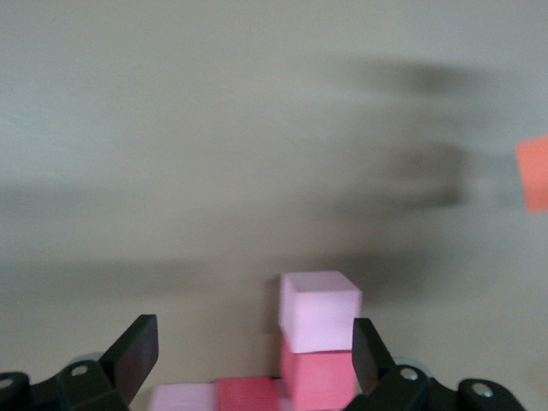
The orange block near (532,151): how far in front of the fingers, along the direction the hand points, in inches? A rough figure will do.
around 6 inches

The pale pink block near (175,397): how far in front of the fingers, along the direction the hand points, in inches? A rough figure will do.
around 6 inches

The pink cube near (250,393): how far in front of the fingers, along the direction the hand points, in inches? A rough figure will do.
around 7 inches

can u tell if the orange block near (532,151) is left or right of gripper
right

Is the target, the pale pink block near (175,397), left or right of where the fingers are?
left

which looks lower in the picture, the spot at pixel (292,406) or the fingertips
the spot at pixel (292,406)

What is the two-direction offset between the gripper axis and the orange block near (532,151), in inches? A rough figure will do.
right: 9 inches / up: 4 inches

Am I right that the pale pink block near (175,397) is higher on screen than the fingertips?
no

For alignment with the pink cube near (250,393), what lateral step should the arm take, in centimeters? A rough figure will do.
left: 2 centimeters

